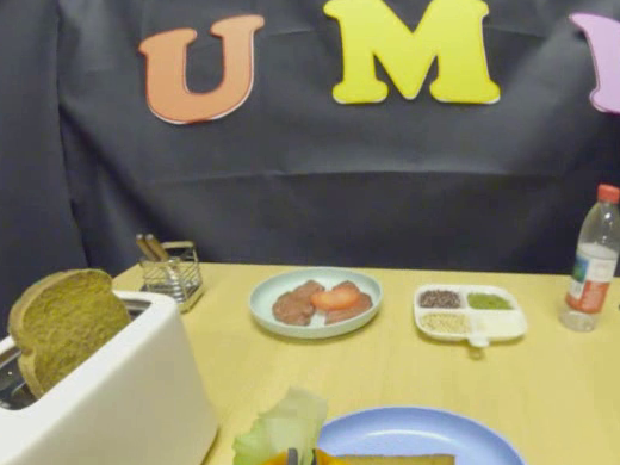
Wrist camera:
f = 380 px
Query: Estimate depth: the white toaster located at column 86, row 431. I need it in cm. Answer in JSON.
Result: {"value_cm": 15.2}
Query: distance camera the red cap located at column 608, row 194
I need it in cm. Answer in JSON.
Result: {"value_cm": 39.7}
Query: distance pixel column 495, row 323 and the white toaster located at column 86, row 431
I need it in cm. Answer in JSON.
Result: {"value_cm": 49.9}
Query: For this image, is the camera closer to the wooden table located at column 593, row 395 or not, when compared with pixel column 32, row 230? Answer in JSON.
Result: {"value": true}
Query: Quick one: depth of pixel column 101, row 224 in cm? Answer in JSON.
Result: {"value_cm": 93.1}
